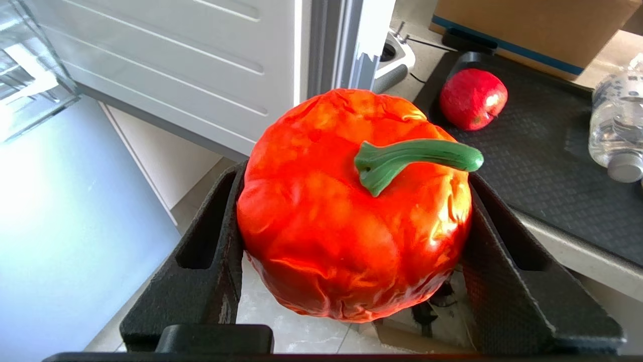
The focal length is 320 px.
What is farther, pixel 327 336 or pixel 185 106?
pixel 327 336

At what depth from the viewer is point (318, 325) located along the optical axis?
1.11 m

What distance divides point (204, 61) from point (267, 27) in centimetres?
9.6

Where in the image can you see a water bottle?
[618, 125]

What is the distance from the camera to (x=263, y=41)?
300 mm

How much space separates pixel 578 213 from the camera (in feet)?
1.31

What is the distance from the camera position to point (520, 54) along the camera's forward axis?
23.97 inches

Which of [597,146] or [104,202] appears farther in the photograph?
[104,202]

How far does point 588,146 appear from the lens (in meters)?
0.46

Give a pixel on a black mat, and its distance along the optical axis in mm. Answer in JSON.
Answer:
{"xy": [553, 165], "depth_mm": 444}

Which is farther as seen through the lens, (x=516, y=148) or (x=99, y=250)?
(x=99, y=250)

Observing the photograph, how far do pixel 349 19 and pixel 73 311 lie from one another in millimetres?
1037

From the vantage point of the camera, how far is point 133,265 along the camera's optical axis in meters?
1.01

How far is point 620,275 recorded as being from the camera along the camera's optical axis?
36.1 cm

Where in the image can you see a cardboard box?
[527, 25]

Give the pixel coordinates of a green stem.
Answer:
(417,156)

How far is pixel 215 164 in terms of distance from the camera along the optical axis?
4.332ft

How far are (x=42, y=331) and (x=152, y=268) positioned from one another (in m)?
0.32

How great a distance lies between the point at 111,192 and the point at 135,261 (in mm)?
299

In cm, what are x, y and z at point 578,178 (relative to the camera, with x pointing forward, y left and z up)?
(43.4, -34.2, 0.4)

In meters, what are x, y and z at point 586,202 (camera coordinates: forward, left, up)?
(0.410, -0.334, -0.027)
